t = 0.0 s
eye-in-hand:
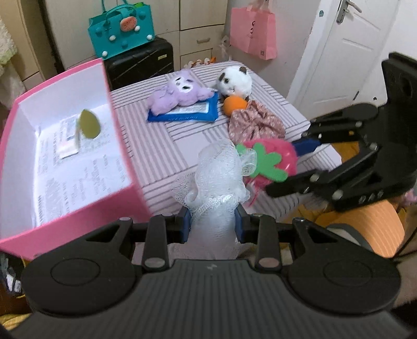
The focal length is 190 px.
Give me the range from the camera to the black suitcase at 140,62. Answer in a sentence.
The camera is separated from the black suitcase at 140,62 by 0.780 m.
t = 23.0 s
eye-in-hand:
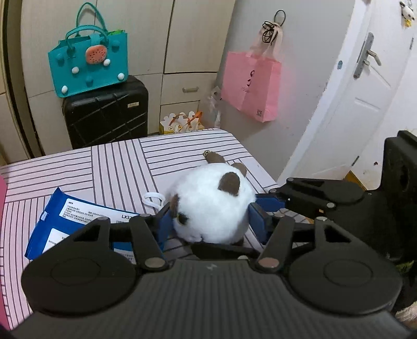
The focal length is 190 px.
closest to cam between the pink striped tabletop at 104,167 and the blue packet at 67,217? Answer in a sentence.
Measured from the camera, the closer of the pink striped tabletop at 104,167 and the blue packet at 67,217 is the blue packet.
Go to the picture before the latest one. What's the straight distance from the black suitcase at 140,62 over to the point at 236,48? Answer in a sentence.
Measured in 3D, the distance from the black suitcase at 140,62 to the point at 236,48 is 0.628 m.
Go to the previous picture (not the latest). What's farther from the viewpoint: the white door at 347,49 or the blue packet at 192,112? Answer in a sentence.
Of the white door at 347,49 and the blue packet at 192,112, the more remote from the camera is the white door.
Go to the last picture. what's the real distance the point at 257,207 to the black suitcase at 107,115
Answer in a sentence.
The real-world distance between the point at 257,207 and the black suitcase at 107,115 is approximately 0.688 m.
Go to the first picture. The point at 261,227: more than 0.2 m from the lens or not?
no
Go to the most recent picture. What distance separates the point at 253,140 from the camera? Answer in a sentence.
Looking through the camera, the point at 253,140 is about 0.925 m away.
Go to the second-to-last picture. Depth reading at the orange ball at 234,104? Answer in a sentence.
The orange ball at 234,104 sits 0.337 m from the camera.
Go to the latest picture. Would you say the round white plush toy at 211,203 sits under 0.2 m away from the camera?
yes
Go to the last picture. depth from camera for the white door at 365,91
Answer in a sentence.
The white door at 365,91 sits 0.659 m from the camera.
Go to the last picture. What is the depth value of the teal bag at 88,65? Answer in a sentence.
The estimated depth of the teal bag at 88,65 from the camera is 0.518 m.
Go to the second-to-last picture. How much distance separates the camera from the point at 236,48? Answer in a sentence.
The point at 236,48 lies at roughly 1.077 m from the camera.
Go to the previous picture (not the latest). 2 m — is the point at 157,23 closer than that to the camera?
yes
